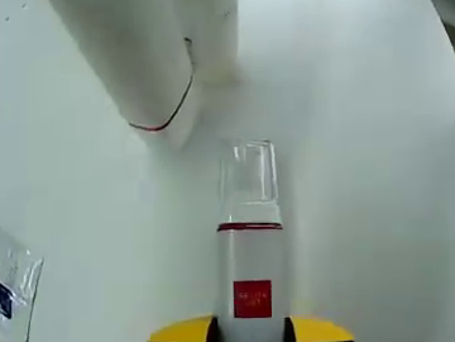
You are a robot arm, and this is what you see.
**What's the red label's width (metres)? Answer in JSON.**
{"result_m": 0.014}

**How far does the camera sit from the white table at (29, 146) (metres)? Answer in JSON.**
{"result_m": 0.155}

